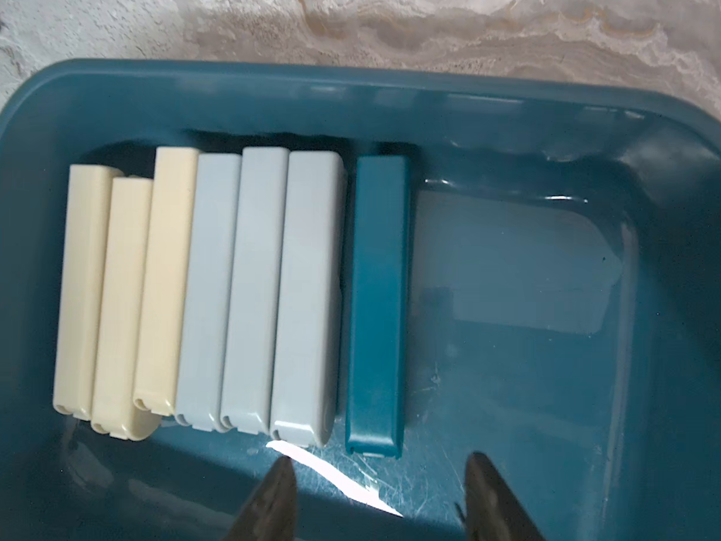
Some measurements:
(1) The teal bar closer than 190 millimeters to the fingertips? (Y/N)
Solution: Y
